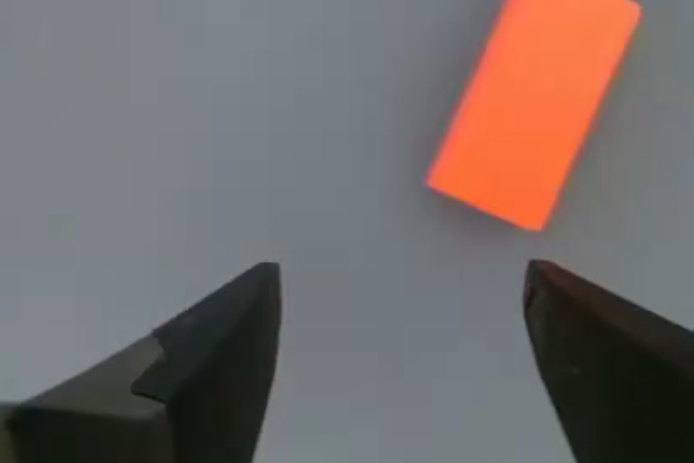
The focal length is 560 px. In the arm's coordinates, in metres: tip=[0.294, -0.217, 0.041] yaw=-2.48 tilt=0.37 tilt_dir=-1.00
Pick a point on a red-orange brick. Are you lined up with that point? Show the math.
Red-orange brick: at (533, 90)
Where the gripper would land: (383, 268)
Gap right in the picture ≈ 0.036 m
Gap up in the picture ≈ 0.048 m
Picture right, in the arm's axes = (cos(yaw), sin(yaw)) = (cos(-2.48), sin(-2.48)) = (-0.789, -0.614)
Picture up, in the arm's axes = (-sin(yaw), cos(yaw)) = (0.614, -0.789)
Move = gap right × picture right + gap up × picture up = 0.036 × (-0.789, -0.614) + 0.048 × (0.614, -0.789) = (0.001, -0.060) m
Target = tip + move = (0.294, -0.217) + (0.001, -0.060) = (0.295, -0.277) m
Length of the move = √(0.001² + (-0.060)²) = 0.060 m
Lined up (within 0.02 m)? 0.060 ≥ 0.02, so no
